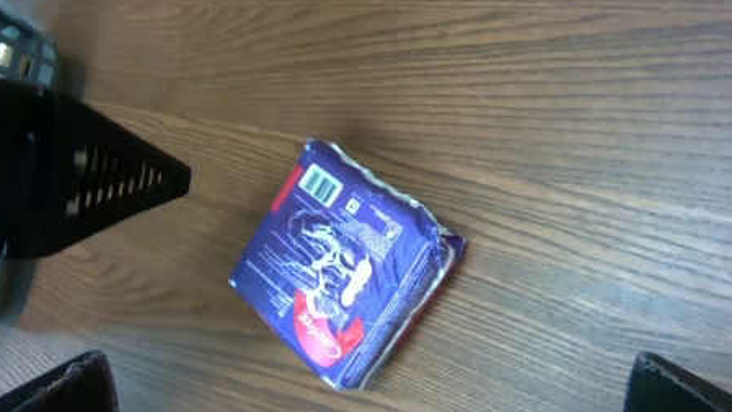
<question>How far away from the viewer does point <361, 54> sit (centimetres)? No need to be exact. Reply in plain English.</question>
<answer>The depth of point <361, 54> is 44 centimetres.</answer>
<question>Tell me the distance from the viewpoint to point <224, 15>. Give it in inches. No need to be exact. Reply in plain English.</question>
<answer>In camera coordinates, point <224, 15> has a depth of 21 inches.</answer>
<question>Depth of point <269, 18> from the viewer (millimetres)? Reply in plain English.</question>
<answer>The estimated depth of point <269, 18> from the camera is 507 millimetres.</answer>
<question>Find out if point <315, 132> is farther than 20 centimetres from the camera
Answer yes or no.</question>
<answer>yes</answer>
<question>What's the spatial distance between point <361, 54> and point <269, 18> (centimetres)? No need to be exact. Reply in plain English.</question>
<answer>A straight line from point <361, 54> to point <269, 18> would be 12 centimetres long.</answer>
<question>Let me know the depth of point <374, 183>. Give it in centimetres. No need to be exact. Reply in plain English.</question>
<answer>Measured from the camera, point <374, 183> is 36 centimetres away.</answer>
